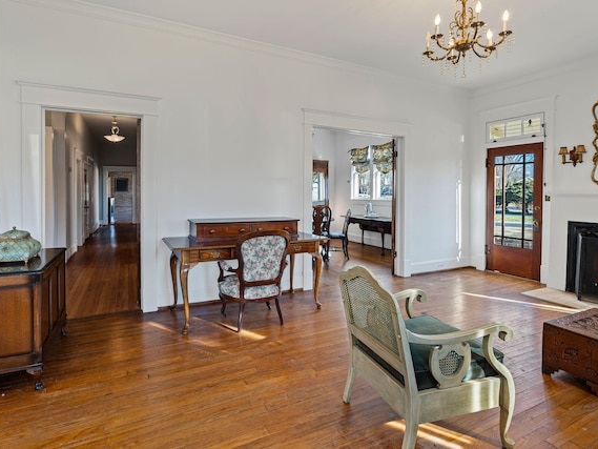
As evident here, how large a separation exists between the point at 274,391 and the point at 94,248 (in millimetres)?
7520

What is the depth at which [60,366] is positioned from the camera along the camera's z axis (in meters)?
2.75

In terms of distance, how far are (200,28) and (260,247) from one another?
8.45ft

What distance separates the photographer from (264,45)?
4480 mm

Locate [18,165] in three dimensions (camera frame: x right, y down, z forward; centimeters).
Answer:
(-263, -55, 349)

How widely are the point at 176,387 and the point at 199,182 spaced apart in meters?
2.39

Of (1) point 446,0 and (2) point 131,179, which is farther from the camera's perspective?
(2) point 131,179

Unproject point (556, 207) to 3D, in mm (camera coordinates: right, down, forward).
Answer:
(3499, -228, 4945)

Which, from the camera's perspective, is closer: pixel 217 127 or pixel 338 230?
pixel 217 127

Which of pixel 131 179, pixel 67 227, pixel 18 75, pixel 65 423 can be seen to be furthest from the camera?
pixel 131 179

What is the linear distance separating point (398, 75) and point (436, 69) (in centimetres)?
54

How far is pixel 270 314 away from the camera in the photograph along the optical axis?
156 inches

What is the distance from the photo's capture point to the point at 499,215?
598 cm

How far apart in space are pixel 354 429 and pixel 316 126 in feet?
12.5

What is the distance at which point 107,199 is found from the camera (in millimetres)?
14953

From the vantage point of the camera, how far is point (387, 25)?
3976 millimetres

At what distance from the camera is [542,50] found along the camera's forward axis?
4573 millimetres

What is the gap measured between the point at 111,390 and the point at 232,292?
52.6 inches

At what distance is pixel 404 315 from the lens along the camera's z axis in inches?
146

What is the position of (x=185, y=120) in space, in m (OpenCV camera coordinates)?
(-1.27, -1.16, 4.13)

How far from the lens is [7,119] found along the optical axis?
11.2 ft

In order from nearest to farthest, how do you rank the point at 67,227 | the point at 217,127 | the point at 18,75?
the point at 18,75, the point at 217,127, the point at 67,227

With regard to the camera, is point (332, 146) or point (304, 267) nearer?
point (304, 267)
